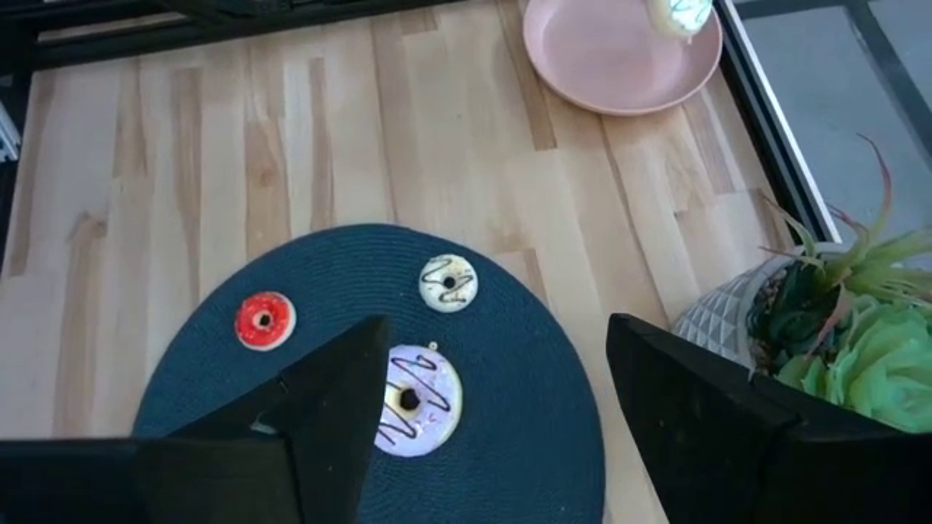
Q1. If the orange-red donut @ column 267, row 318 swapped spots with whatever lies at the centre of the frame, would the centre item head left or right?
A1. left

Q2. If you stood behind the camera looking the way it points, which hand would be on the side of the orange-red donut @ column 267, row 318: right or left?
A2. left

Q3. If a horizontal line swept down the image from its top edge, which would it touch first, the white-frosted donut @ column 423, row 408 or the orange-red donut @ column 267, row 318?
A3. the orange-red donut

